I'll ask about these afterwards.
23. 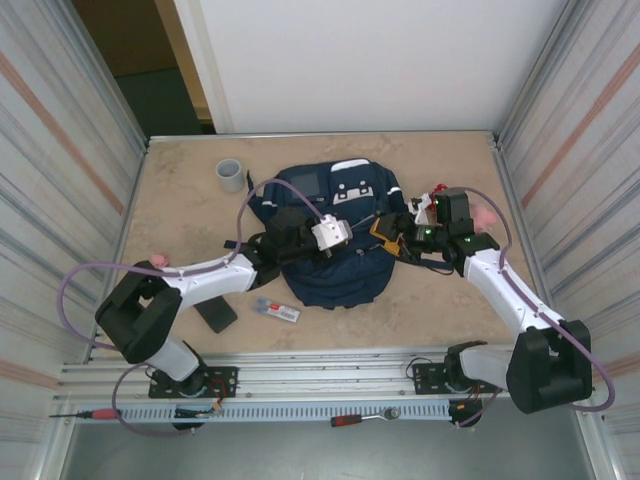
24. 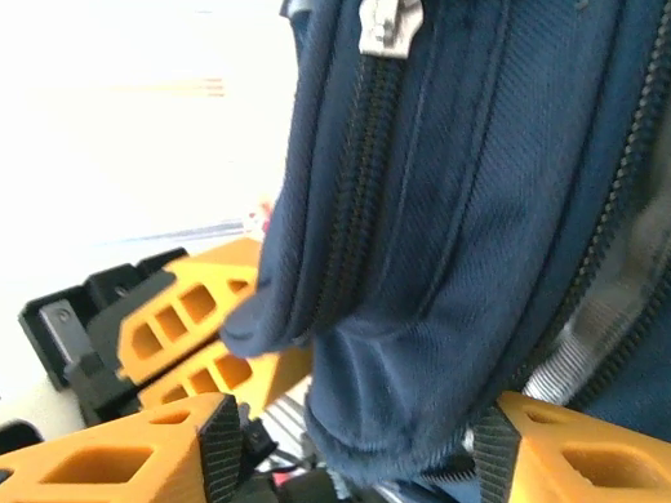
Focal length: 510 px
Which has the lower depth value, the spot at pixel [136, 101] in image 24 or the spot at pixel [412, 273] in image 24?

the spot at pixel [412, 273] in image 24

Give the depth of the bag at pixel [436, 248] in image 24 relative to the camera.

0.090 meters

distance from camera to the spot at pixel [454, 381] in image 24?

0.086 meters

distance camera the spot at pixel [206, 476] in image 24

0.078 meters

